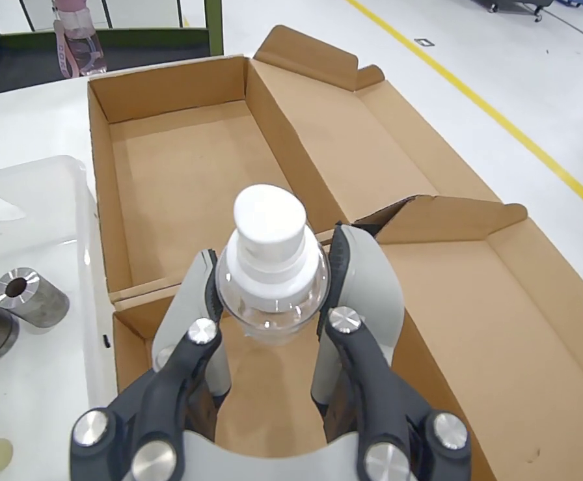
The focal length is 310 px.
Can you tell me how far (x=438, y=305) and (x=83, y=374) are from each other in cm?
31.3

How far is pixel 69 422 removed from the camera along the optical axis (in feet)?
0.784

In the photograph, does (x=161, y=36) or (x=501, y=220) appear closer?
(x=501, y=220)

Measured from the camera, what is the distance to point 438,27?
7.582 feet

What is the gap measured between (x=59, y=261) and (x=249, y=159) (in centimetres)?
24.8

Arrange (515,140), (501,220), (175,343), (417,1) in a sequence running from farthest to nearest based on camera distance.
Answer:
(417,1)
(515,140)
(501,220)
(175,343)

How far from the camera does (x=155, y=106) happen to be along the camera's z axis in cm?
43.8

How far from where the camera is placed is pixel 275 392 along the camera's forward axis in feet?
0.858

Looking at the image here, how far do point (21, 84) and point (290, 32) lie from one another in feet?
2.544

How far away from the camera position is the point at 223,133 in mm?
437

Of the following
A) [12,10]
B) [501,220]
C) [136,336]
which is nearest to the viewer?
[136,336]

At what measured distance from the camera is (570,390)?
267 mm

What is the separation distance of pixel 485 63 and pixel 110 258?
8.544ft

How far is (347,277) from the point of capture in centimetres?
10.2

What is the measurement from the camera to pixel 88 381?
0.174 meters

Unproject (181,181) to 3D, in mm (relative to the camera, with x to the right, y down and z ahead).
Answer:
(-137, -72, 383)

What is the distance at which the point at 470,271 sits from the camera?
0.315 meters

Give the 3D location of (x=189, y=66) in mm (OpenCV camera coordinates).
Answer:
(-139, -233, 416)

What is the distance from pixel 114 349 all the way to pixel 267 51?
42.0 cm

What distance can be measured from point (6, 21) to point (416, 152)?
8.420 feet

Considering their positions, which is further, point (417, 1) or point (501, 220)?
point (417, 1)

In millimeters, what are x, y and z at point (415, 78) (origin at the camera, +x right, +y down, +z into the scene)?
(713, -940, 1807)
